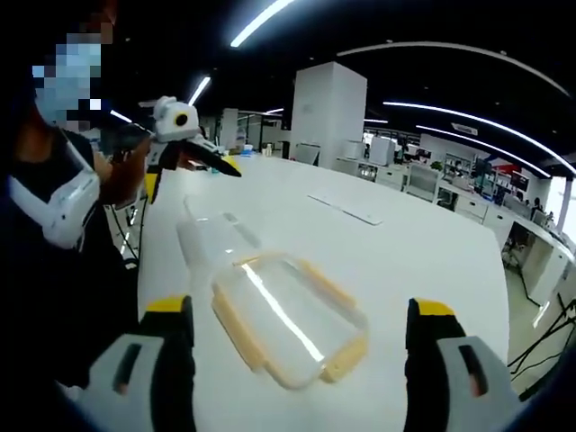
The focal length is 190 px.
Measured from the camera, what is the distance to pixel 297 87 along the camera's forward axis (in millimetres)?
3129

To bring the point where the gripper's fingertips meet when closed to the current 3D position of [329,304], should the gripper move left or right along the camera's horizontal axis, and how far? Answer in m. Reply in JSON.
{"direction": "right", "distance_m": 0.034}

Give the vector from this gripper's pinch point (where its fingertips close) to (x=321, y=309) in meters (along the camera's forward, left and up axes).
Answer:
(0.109, -0.022, -0.067)

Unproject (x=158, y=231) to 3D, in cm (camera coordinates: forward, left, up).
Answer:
(37.6, 34.1, -3.2)

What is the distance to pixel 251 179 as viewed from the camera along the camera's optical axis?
0.91m

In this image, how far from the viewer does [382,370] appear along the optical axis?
0.14 metres

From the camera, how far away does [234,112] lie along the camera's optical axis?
5433 millimetres

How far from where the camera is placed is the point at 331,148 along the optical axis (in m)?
2.99

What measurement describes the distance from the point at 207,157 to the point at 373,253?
37.8cm

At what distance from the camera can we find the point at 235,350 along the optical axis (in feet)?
0.55

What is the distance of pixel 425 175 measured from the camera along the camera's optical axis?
6.019 ft

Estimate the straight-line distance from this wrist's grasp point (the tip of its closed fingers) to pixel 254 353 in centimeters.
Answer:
10.9

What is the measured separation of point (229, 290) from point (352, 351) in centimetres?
18.7

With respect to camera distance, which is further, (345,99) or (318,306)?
(345,99)

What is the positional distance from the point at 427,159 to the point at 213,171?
6.50 m

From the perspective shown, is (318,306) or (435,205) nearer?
(318,306)

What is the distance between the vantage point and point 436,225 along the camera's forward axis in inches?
21.58

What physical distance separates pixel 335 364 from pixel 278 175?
3.191 ft

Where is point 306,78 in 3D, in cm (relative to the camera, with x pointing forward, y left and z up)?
(291.6, -17.0, 268.6)

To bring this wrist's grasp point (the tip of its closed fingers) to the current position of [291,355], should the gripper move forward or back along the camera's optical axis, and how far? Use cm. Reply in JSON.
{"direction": "forward", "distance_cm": 4.0}

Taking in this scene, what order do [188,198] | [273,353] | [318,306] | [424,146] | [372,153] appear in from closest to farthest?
1. [273,353]
2. [318,306]
3. [188,198]
4. [372,153]
5. [424,146]

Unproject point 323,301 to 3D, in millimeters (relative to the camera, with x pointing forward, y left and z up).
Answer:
(250, -37, -116)

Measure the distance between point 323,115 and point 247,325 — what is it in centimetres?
329.0

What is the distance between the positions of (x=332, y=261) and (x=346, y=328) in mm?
150

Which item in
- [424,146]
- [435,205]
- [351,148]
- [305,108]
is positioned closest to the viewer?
[435,205]

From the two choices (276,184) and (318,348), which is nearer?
(318,348)

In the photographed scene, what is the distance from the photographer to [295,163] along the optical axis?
5.129ft
